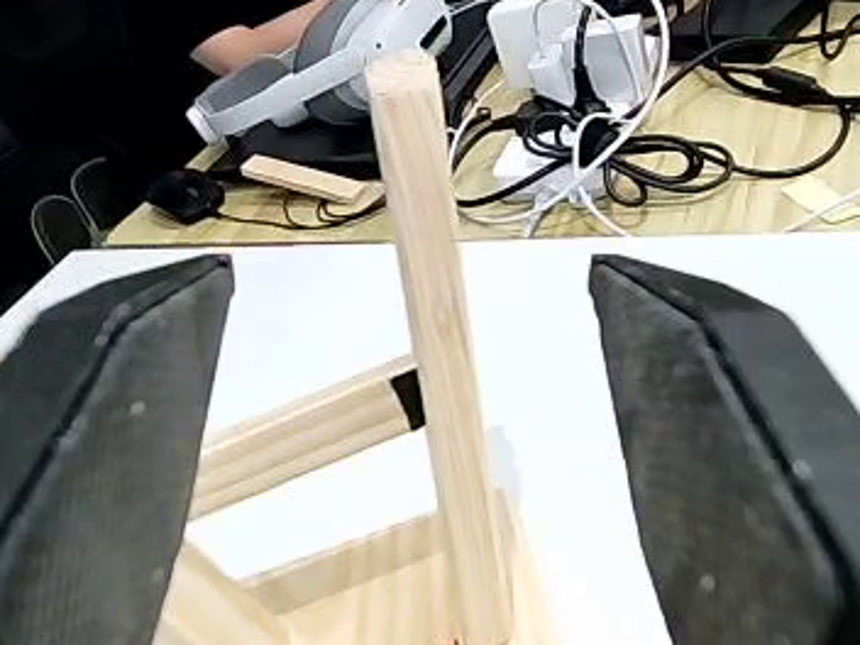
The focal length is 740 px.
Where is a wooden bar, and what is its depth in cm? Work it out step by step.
Location: (353, 416)
Edge pixels: (289, 406), (314, 467)
Apparent size = sqrt((314 - 289)^2 + (467 - 406)^2) = 66 px
Real size ≈ 2.2 cm
Distance = focal length * real size / apparent size = 740 * 2.2 / 66 = 24.7 cm
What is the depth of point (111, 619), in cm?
6.7
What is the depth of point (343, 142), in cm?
63.3
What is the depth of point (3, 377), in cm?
6.7
